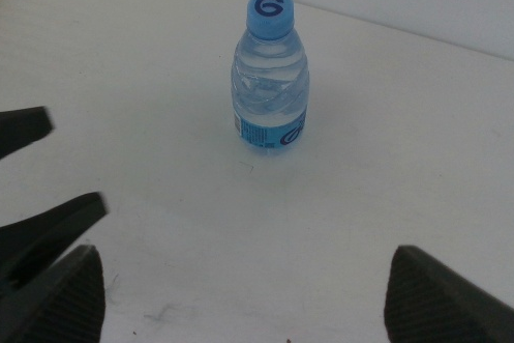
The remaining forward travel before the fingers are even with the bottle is 25 centimeters.
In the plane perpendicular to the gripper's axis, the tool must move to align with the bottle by 3 centimeters to the right and 1 centimeter up.
